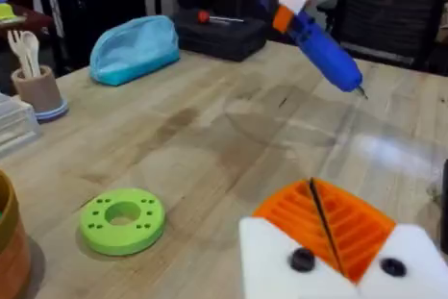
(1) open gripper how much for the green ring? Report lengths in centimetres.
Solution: Roughly 8.5 centimetres.
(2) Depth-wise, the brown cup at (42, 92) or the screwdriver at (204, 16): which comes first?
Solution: The brown cup.
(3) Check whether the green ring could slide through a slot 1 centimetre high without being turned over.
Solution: No.
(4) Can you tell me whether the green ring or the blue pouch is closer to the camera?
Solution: The green ring.
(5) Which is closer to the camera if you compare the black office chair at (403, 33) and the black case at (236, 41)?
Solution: The black case.
